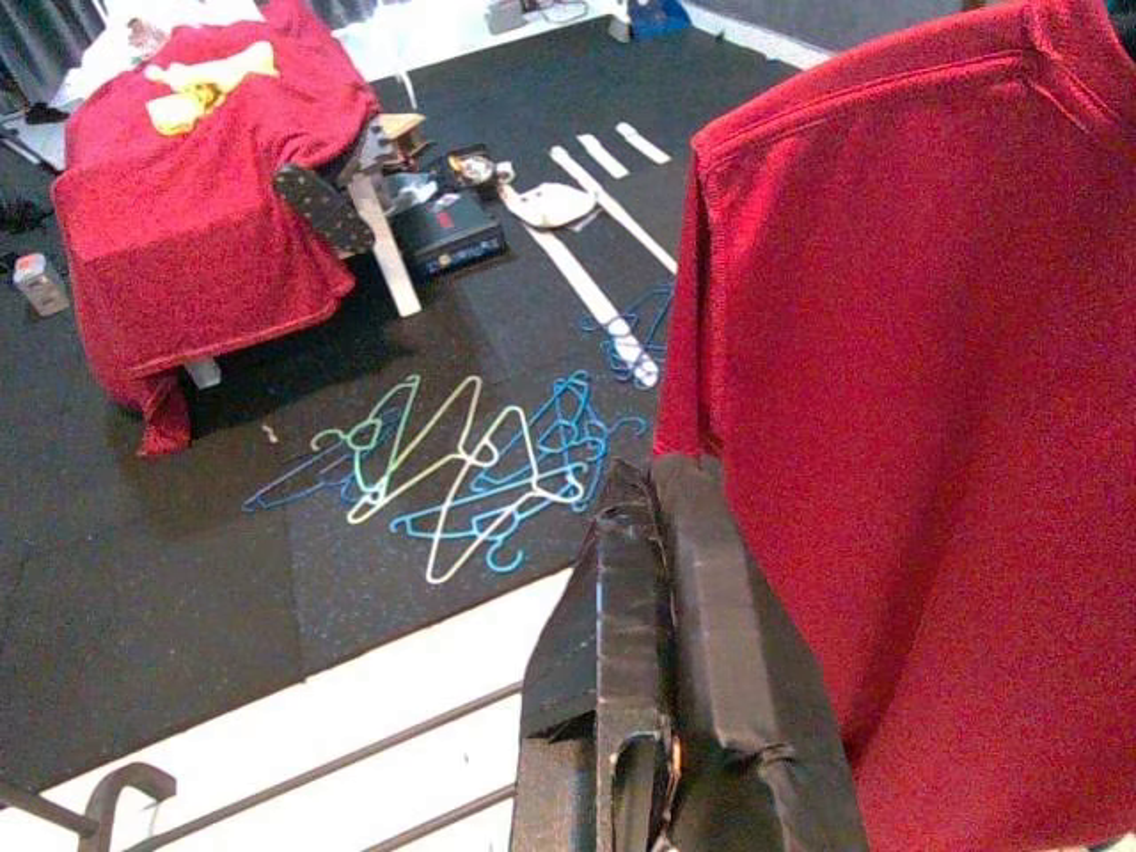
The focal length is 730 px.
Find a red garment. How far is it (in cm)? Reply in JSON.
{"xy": [196, 265], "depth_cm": 117.5}
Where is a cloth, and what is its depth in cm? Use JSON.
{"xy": [203, 84], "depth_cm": 125.6}
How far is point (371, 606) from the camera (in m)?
1.05
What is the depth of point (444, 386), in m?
1.37
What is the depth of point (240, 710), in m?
0.97
